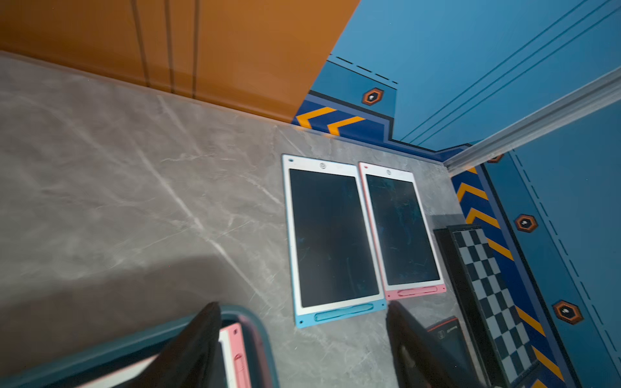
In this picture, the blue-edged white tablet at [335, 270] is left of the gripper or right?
right
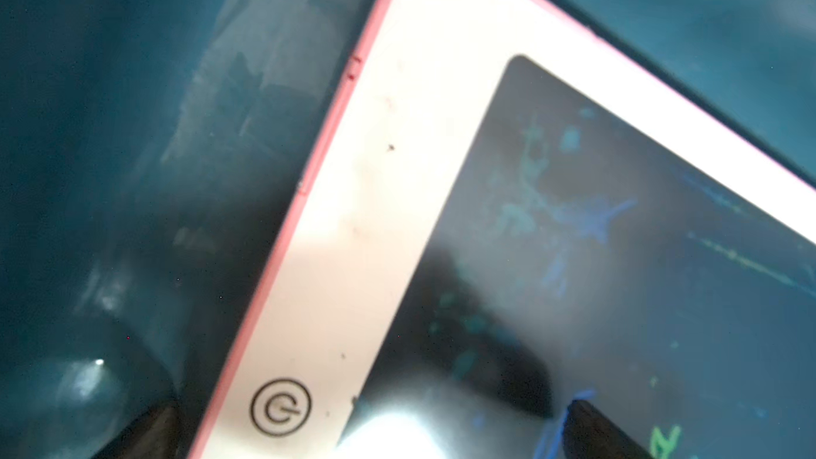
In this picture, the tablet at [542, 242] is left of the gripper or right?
right
